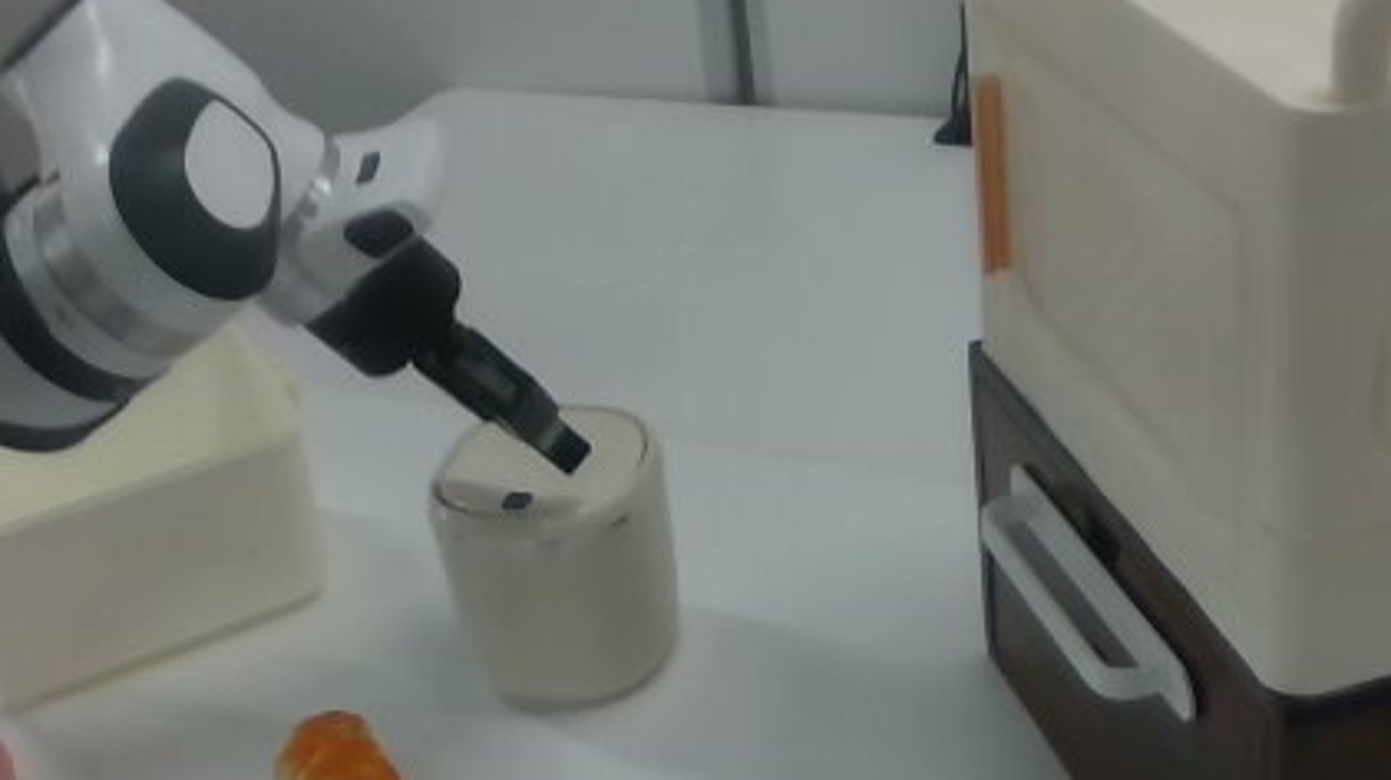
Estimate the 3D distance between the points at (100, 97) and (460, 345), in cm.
22.3
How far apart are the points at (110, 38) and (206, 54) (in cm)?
5.1
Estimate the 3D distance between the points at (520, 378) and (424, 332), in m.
0.05
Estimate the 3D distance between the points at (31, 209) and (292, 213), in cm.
12.6
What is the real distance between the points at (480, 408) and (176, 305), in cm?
22.7
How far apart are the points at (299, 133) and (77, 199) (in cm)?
14.2
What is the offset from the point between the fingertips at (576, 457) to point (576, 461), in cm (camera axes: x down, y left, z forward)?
0.2, -0.1, -1.4
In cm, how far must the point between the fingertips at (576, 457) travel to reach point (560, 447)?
2.5
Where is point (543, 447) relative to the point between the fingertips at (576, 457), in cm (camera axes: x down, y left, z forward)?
-0.5, 1.7, -2.0
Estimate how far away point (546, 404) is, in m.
1.05
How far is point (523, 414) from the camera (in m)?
1.04
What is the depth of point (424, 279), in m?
1.01
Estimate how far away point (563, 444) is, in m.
1.09
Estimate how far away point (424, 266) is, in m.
1.01
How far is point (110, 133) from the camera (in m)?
0.86
